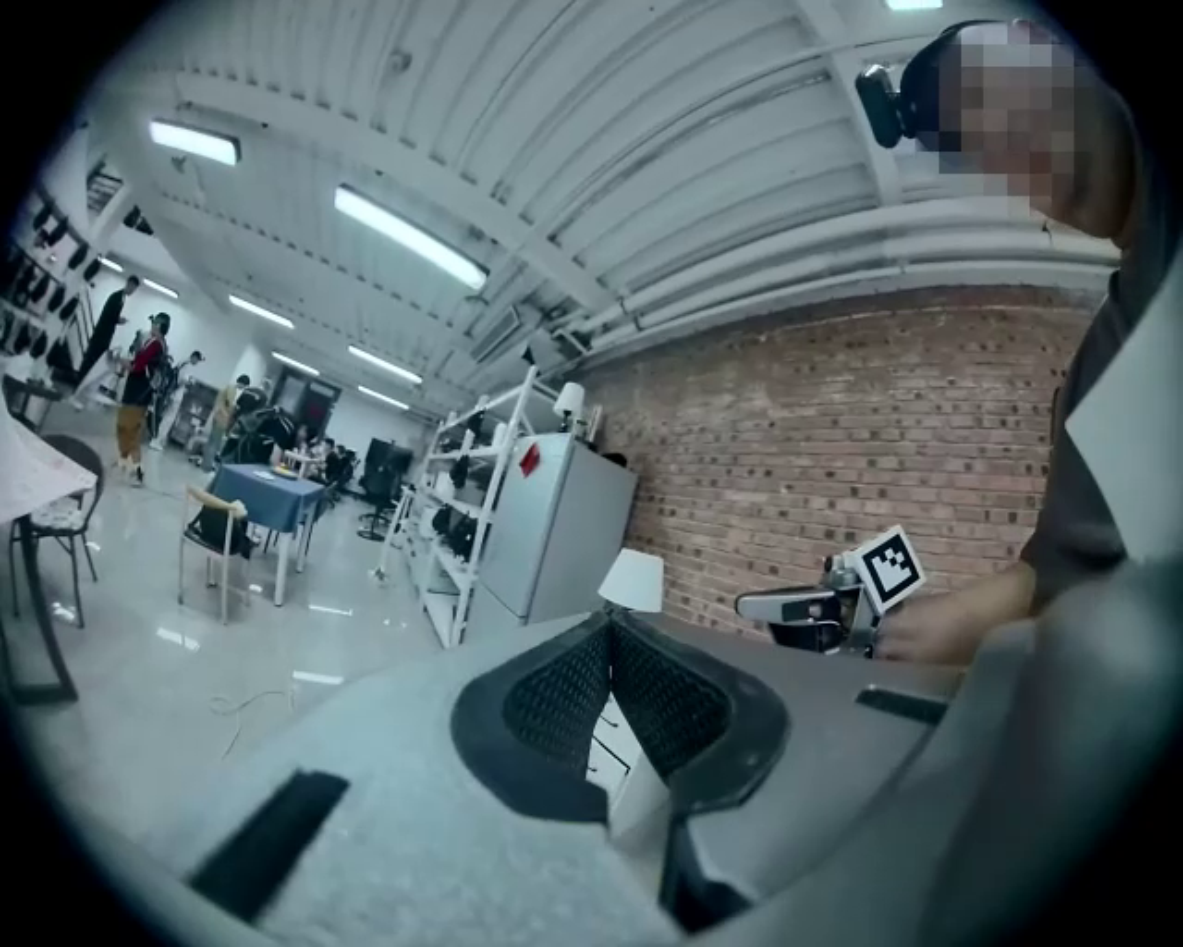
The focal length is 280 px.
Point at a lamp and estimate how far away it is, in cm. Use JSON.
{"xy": [633, 583], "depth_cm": 85.4}
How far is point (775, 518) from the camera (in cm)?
107.5
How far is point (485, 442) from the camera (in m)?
2.695
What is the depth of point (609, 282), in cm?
189.8
